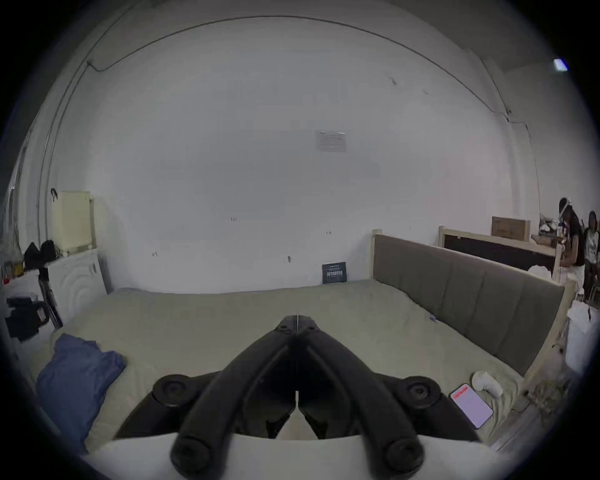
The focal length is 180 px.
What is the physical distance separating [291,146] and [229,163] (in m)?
0.410

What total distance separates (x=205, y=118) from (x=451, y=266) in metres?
1.607

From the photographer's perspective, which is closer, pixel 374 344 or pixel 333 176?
pixel 374 344

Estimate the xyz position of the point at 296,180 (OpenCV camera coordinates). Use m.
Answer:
(-0.024, -0.384, 1.089)

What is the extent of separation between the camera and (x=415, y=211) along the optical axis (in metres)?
1.268

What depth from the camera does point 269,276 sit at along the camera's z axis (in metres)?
1.145

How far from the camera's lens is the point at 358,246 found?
4.009ft

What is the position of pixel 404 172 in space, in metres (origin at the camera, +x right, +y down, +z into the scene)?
(0.838, -0.544, 1.202)

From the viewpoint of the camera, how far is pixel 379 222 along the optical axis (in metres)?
1.222

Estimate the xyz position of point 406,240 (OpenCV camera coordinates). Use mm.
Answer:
(566, 2, 842)

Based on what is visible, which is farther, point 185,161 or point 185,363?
point 185,161

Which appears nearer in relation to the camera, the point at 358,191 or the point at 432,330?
the point at 432,330

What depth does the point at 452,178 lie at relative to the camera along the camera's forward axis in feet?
4.259

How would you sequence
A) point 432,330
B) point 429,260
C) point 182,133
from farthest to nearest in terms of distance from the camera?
point 182,133
point 429,260
point 432,330

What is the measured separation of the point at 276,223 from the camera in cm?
110.8

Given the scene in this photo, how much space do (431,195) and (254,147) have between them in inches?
59.17

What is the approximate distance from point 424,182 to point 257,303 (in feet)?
5.223

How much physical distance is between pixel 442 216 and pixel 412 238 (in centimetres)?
48.0

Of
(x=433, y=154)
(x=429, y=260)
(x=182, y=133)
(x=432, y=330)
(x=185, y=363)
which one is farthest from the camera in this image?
(x=433, y=154)

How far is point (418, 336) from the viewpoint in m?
0.493

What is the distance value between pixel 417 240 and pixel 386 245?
1.843ft

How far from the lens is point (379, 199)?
3.929 ft

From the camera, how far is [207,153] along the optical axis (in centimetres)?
96.4
